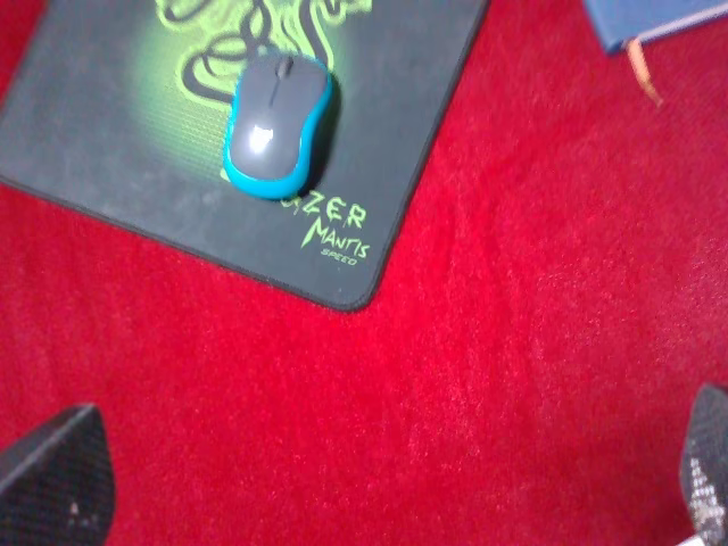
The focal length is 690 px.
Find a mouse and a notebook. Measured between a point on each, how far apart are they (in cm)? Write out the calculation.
Mouse: pixel (281, 99), depth ≈ 42.5 cm
Notebook: pixel (620, 22), depth ≈ 45.6 cm
Gap in the image plane ≈ 22.5 cm
Depth gap = 45.6 - 42.5 = 3.1 cm
Straight-line distance = √(gap in the image plane² + depth gap²) = √(22.5² + 3.1²) = 22.7 cm
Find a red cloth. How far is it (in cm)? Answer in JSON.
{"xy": [504, 400], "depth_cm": 43.0}
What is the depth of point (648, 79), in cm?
45.9
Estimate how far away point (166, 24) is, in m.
0.469
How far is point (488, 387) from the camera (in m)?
0.431
